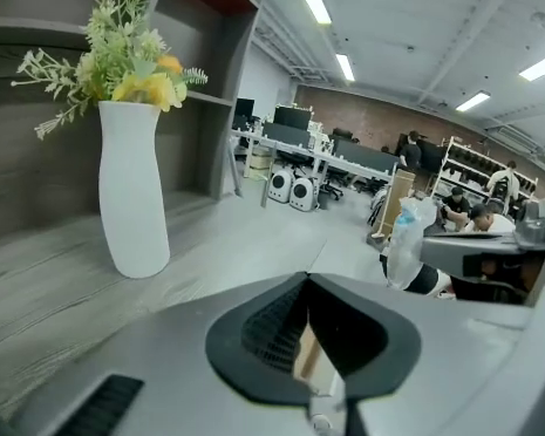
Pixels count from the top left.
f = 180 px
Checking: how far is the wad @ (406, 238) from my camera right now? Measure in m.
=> Roughly 0.14 m.
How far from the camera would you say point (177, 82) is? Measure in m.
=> Roughly 0.21 m.
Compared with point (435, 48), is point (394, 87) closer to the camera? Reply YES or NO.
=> NO.
